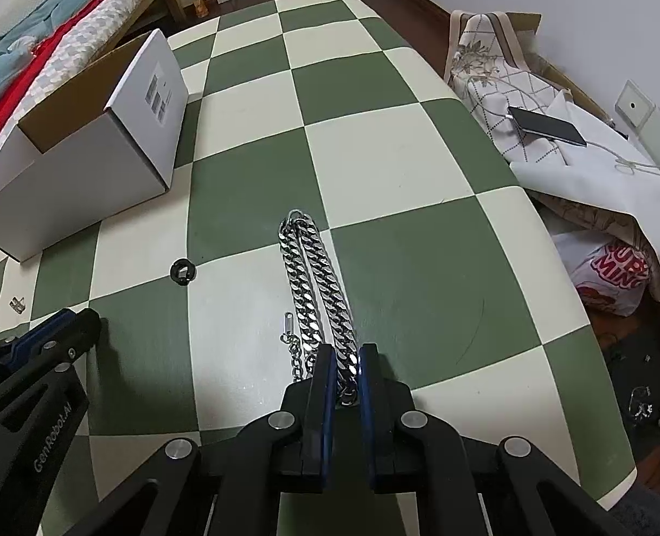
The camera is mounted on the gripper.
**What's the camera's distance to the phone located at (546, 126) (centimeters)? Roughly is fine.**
Roughly 47 cm

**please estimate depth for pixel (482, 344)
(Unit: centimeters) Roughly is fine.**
Roughly 12 cm

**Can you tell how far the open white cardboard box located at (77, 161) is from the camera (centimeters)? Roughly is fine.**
Roughly 15 cm

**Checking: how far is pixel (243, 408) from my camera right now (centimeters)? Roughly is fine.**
Roughly 13 cm

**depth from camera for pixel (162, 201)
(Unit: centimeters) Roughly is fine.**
Roughly 19 cm

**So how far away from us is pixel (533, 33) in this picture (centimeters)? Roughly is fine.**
Roughly 53 cm

